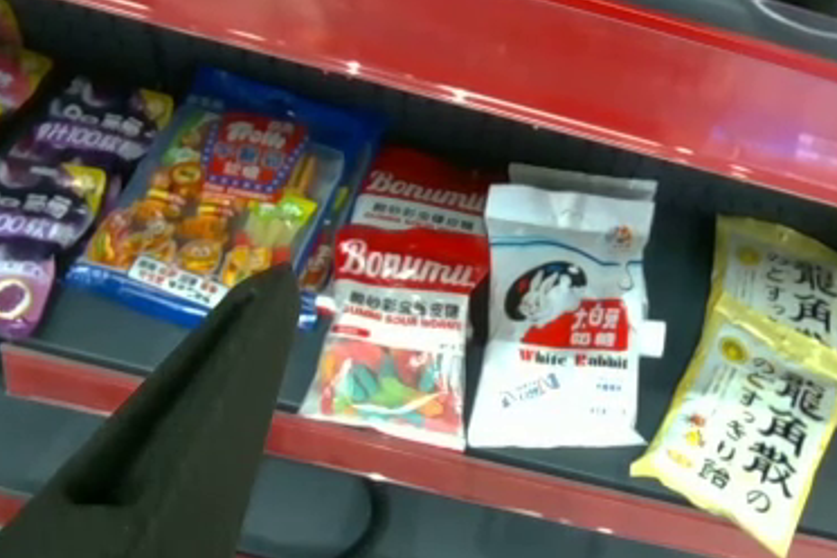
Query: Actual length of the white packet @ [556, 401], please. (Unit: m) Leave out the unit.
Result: 0.215
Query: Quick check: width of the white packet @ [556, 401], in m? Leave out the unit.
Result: 0.125
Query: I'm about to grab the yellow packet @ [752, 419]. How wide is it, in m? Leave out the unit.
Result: 0.127
